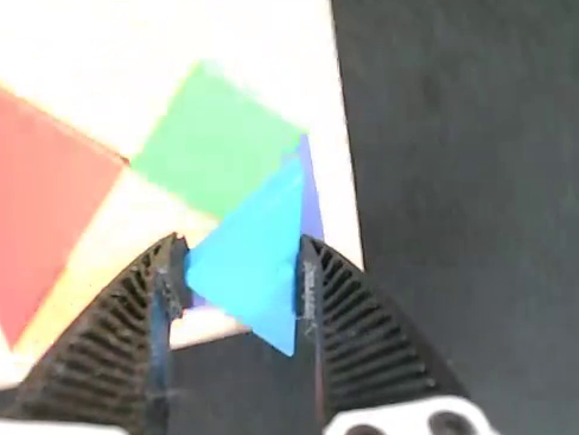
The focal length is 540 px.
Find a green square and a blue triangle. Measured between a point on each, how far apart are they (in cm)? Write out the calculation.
Green square: at (216, 138), depth: about 15.1 cm
Blue triangle: at (252, 256), depth: about 13.8 cm
Difference across the image: about 3.3 cm
Depth difference = 15.1 - 13.8 = 1.3 cm
Total distance = sqrt(difference across the image^2 + depth difference^2) = sqrt(3.3^2 + 1.3^2) = 3.5 cm
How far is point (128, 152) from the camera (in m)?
0.16
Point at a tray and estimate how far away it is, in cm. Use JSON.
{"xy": [331, 84], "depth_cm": 16.0}
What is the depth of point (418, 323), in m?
0.20
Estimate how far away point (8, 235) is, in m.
0.15
